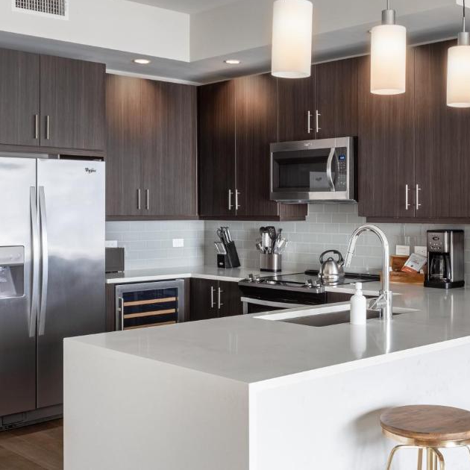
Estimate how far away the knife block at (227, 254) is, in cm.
600.4
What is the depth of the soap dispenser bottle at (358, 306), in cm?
296.5
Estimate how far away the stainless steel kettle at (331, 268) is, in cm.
494.5
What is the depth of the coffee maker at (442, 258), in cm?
446.1
